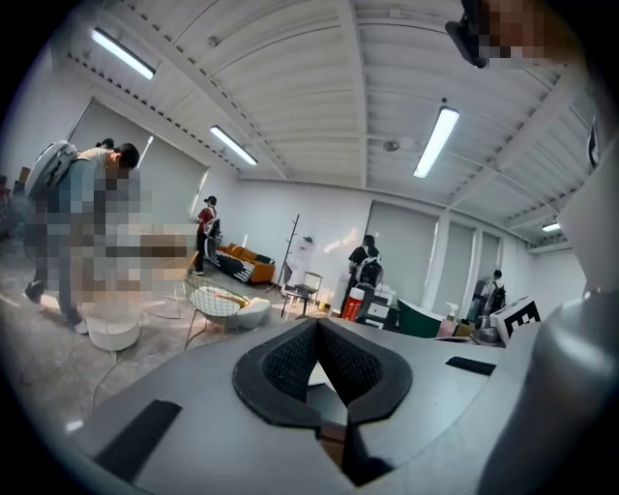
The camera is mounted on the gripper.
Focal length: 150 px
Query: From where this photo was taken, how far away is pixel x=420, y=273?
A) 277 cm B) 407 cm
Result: A
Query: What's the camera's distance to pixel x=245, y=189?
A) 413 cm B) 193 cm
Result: A
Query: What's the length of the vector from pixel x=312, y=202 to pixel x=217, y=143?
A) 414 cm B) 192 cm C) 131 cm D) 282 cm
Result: D
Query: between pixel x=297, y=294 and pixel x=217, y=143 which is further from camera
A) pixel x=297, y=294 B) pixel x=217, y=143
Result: B
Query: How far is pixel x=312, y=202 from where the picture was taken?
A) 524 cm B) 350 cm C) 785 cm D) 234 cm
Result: B
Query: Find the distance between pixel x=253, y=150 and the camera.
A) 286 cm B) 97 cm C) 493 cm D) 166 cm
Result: A
